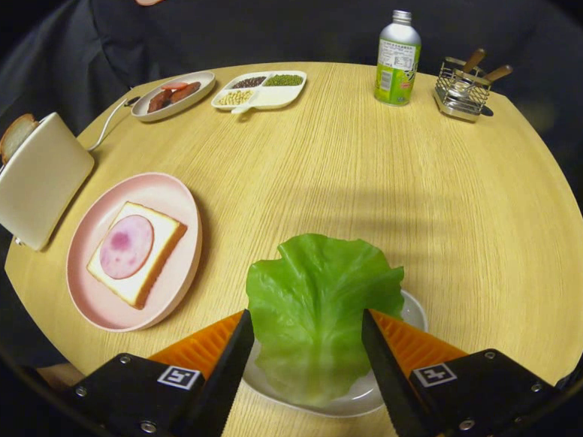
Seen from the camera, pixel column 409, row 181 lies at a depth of 0.247 metres.
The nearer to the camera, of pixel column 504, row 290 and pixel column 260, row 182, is pixel column 504, row 290.
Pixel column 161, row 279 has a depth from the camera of 0.214 metres.
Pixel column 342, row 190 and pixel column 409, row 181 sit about 0.078 metres from each other.
